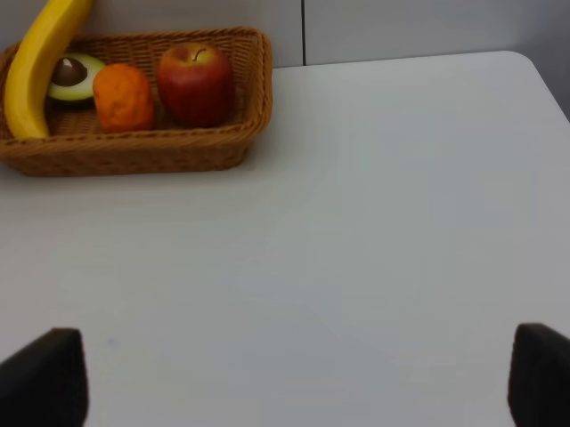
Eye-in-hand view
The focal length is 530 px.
> Compute the depth of pixel (304, 203) in camera coordinates.
(1) 0.353 m
(2) 0.514 m
(2) 0.514 m
> Between pixel (440, 226) and pixel (544, 27), which is nearer the lens?
(1) pixel (544, 27)
(2) pixel (440, 226)
(2) pixel (440, 226)
> Answer this for the image: pixel (286, 115) closer to the camera than the table at (375, 222)?
(1) No
(2) Yes
(1) No
> Does pixel (258, 352) or the light basket at (133, 151) sit farther from the camera?
(1) pixel (258, 352)
(2) the light basket at (133, 151)
(2) the light basket at (133, 151)
> How far from the camera would you say pixel (113, 164) is?
(1) 0.532 m
(2) 0.819 m
(3) 0.346 m
(4) 1.259 m
(1) 0.532 m
> What is the distance between the camera and pixel (274, 176)?
(1) 0.542 m
(2) 1.165 m
(1) 0.542 m
